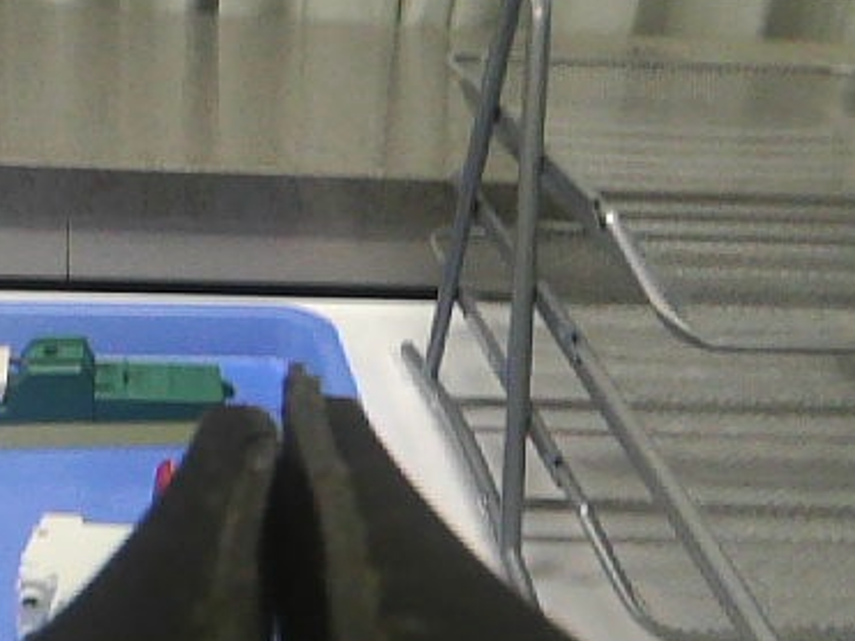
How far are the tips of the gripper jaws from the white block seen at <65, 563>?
34.8 centimeters.
